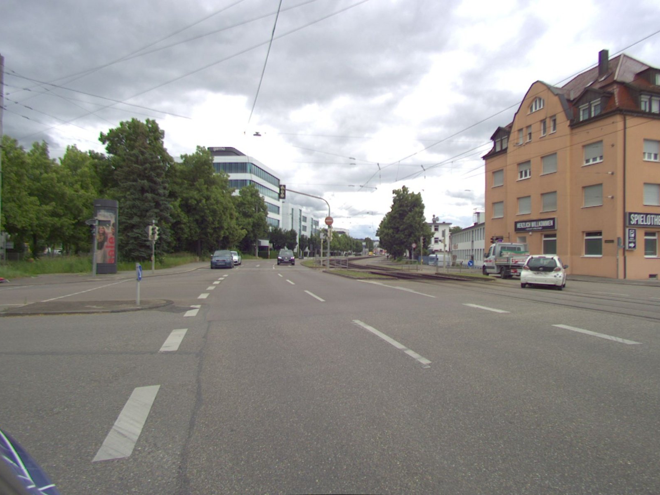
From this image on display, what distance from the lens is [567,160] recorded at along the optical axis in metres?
32.5

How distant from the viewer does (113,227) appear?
2794 centimetres

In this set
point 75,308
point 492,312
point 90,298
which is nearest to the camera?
point 492,312

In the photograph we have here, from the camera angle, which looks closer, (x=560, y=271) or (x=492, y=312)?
(x=492, y=312)

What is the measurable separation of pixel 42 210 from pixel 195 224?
598 inches

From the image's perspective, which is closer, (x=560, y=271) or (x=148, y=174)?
(x=560, y=271)

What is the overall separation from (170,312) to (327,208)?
21815 millimetres

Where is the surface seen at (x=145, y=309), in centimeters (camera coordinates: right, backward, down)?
(-425, -959, 140)

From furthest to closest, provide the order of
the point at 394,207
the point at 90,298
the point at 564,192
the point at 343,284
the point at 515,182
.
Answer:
1. the point at 394,207
2. the point at 515,182
3. the point at 564,192
4. the point at 343,284
5. the point at 90,298

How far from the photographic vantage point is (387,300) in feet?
33.8

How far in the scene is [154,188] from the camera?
3485cm

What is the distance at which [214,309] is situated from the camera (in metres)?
9.33

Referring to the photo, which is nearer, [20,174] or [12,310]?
[12,310]

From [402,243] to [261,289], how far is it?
191 ft

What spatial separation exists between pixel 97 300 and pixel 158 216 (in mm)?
24702

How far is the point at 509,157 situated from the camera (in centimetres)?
3913

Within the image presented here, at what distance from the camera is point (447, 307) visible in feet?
29.6

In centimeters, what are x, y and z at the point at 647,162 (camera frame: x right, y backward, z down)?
(2326, -2956, -603)

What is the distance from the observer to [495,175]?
41.8m

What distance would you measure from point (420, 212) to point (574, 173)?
1512 inches

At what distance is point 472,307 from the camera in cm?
886

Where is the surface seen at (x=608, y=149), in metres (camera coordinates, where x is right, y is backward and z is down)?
(20.16, -29.31, -6.88)

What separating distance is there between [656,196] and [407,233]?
41752mm
